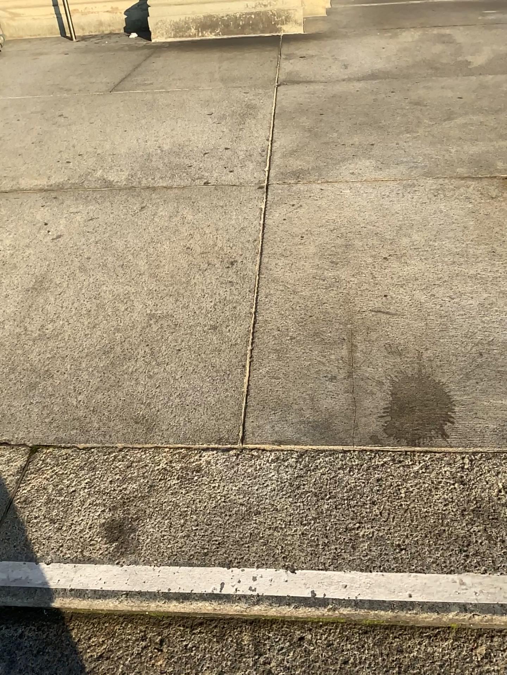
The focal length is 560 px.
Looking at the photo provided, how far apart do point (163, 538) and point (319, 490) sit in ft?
1.07

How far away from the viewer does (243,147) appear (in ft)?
8.76

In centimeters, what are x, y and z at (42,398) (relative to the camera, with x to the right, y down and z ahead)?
(-53, 17, 141)

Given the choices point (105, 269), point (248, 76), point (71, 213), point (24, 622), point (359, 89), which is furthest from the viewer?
point (248, 76)

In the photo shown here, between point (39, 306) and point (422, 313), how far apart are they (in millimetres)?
1153

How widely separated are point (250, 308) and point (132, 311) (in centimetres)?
36

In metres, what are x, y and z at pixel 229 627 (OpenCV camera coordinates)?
(-0.04, 0.58, 1.09)

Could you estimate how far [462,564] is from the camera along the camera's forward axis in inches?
39.9

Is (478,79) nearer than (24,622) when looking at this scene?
No

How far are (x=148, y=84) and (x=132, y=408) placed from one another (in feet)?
9.86

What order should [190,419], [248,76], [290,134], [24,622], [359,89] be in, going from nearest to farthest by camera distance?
[24,622]
[190,419]
[290,134]
[359,89]
[248,76]

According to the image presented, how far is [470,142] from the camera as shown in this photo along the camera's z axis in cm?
255

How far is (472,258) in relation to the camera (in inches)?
70.5

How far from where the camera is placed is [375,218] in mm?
2039

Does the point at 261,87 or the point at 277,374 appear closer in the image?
the point at 277,374

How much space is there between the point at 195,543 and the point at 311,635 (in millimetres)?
283

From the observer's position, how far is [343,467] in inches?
46.8

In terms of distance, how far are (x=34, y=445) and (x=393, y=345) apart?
3.04ft

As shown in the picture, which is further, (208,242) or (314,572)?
(208,242)

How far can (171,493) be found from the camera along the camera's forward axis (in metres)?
1.17

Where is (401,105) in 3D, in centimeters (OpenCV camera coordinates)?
(80, -121, 301)

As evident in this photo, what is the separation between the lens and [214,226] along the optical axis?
81.1 inches

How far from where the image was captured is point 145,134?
2900 mm
